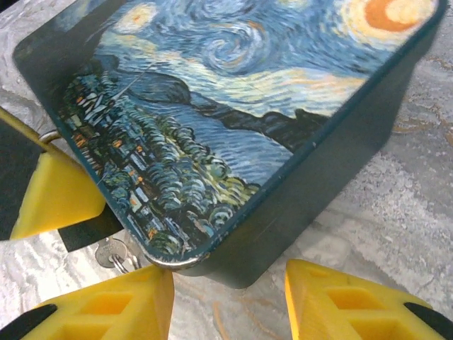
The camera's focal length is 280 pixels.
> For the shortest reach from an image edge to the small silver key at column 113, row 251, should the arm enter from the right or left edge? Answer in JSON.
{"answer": "left"}
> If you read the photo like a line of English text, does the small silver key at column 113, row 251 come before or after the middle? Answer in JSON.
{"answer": "before"}
